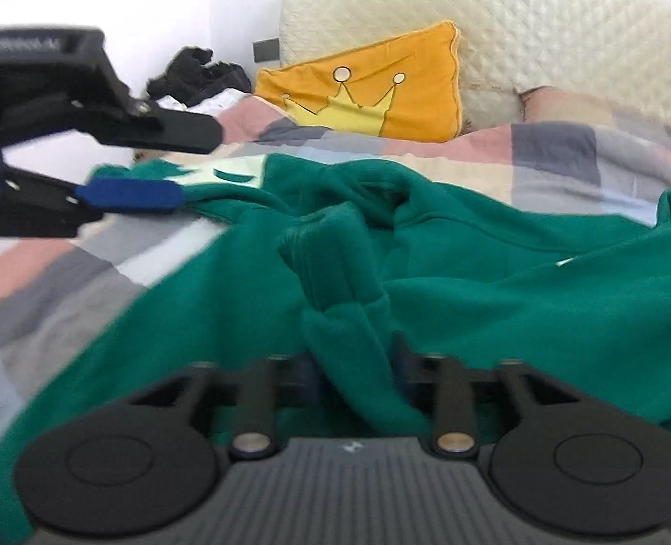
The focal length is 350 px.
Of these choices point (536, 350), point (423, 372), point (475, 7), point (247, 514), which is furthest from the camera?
point (475, 7)

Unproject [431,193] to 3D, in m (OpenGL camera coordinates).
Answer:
(0.088, 0.073, -0.307)

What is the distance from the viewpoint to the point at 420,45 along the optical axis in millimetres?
697

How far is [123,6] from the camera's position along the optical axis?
2.639 feet

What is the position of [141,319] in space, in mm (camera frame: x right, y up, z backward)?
(-151, -38, -241)

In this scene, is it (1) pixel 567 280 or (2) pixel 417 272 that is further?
(2) pixel 417 272

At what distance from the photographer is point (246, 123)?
30.69 inches

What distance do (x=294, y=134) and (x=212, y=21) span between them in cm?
96.4

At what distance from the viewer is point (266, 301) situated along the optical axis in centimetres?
27.3

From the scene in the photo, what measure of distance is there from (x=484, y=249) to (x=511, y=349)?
0.126m

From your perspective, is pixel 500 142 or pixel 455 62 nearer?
pixel 500 142

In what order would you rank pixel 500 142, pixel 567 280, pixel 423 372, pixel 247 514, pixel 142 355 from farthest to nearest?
pixel 500 142 → pixel 142 355 → pixel 567 280 → pixel 423 372 → pixel 247 514

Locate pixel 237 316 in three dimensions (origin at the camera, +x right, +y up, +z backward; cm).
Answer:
(-7.5, -3.3, -25.8)

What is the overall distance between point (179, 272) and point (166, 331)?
0.209ft

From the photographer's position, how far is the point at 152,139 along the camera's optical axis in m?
0.107

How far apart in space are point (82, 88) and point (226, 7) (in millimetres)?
1473

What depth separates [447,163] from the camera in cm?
54.4

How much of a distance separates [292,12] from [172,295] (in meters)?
1.072

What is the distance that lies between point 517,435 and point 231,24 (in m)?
1.556

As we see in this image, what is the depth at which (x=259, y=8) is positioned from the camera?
1031 mm

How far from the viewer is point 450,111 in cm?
71.6

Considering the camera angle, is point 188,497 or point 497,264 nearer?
point 188,497

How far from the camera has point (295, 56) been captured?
963 millimetres
